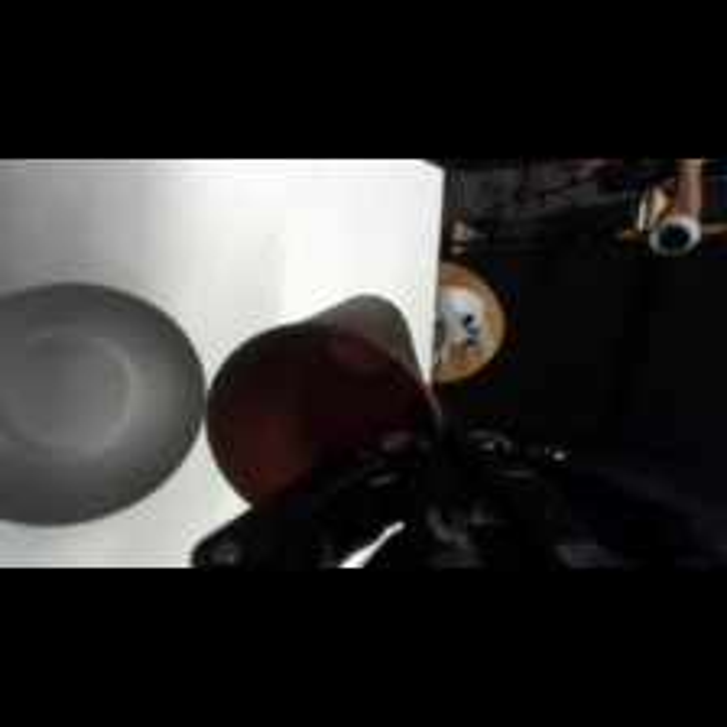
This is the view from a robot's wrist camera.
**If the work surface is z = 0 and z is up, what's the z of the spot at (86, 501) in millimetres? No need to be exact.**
It's 44 millimeters up.

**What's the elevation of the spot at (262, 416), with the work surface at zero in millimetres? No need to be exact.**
Its height is 230 millimeters.

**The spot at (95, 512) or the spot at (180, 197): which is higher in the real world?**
The spot at (95, 512) is higher.

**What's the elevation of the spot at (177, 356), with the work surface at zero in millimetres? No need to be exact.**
It's 39 millimeters up.

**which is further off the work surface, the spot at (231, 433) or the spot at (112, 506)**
It's the spot at (231, 433).

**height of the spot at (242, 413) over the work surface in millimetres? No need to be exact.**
It's 236 millimeters up.

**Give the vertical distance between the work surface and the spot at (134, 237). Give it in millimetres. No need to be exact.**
Its height is 0 millimeters.

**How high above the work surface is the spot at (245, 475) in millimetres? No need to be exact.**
It's 247 millimeters up.

